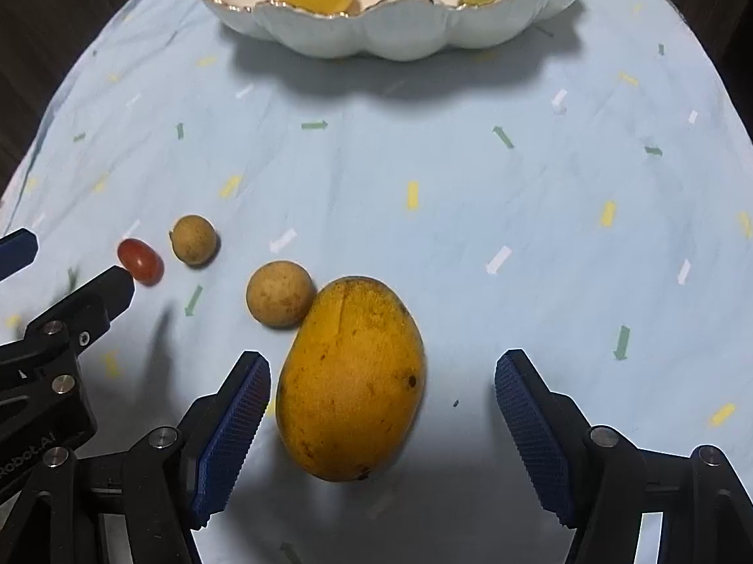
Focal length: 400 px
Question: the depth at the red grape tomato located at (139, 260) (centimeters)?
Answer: Close to 16.8 centimeters.

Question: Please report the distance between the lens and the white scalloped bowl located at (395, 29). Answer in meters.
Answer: About 0.167 meters.

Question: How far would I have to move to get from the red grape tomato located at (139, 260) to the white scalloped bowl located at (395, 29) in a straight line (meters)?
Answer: Estimated: 0.162 meters.

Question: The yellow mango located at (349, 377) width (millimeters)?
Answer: Looks like 47 millimeters.

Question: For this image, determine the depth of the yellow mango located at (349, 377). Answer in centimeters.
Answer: Looks like 12.0 centimeters.

